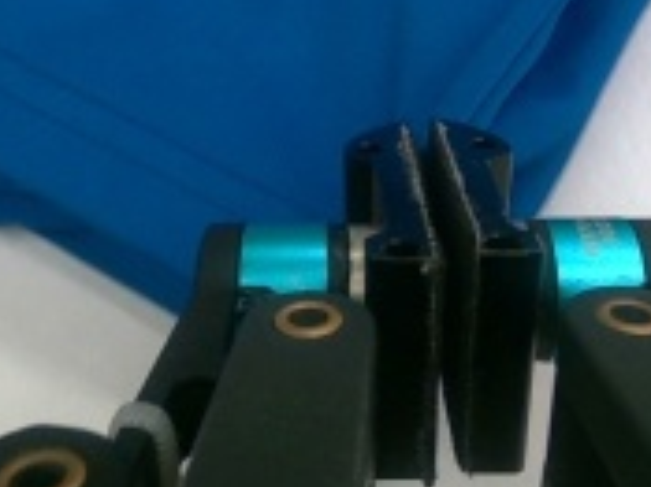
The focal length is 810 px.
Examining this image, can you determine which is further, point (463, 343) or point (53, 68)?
point (53, 68)

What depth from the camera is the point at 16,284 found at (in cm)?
14.8

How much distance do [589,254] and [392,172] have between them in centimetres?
2.5

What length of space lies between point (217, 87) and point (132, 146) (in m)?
0.020

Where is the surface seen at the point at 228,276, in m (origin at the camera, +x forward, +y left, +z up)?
(0.086, 0.010, -0.003)

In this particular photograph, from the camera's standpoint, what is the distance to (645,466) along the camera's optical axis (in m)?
0.058

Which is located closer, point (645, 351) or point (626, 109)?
point (645, 351)

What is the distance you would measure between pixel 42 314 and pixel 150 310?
2.1cm

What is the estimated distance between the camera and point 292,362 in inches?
2.65

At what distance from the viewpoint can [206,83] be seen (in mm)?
148

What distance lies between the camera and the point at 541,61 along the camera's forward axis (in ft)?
0.457

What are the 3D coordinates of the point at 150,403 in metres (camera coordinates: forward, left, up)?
(0.072, 0.015, -0.014)

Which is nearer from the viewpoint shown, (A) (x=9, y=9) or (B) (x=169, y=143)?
(B) (x=169, y=143)

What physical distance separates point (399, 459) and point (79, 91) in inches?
3.80

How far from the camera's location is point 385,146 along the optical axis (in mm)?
102

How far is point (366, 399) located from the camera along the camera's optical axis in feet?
0.206

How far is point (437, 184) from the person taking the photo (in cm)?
9.8

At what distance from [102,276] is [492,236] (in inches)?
3.42

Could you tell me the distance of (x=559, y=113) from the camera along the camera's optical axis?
0.435ft

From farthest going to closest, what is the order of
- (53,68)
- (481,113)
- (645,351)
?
(53,68), (481,113), (645,351)

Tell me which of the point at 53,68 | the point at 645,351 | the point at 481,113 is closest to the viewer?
the point at 645,351

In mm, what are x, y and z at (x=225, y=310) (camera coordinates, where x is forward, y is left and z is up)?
(83, 10, -7)
